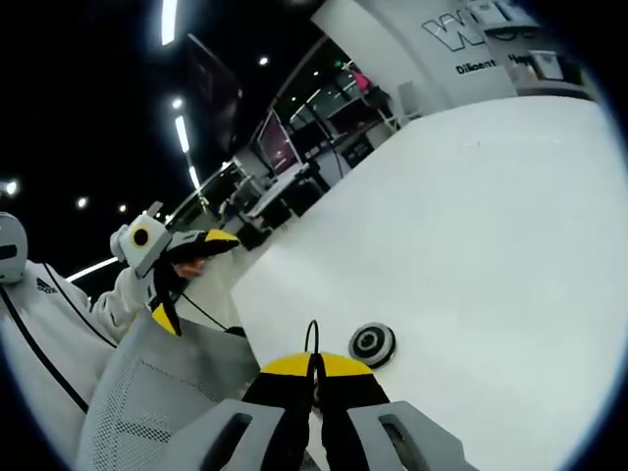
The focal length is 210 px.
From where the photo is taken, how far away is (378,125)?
2.000 meters

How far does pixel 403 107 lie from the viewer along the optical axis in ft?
5.688

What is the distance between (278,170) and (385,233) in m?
0.714

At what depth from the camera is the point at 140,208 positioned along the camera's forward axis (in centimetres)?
315.4

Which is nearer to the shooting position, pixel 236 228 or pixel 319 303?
pixel 319 303

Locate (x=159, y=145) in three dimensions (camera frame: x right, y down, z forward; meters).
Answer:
(-2.511, -1.671, 2.284)

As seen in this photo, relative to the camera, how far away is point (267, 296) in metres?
0.389

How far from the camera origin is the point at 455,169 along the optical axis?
1.010 ft

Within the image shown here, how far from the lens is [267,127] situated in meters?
0.694

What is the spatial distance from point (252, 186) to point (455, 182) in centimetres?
418.9

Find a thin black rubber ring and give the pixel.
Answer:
[312, 337]

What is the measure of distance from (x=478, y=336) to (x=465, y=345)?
14 mm

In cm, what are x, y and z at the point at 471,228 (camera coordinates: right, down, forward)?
(18.7, -2.7, 20.0)

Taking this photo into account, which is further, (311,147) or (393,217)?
(311,147)

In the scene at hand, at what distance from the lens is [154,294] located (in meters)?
0.191

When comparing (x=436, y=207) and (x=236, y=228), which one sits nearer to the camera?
(x=436, y=207)

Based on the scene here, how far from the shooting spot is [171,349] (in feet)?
0.692

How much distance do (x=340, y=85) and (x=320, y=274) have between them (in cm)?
371.0
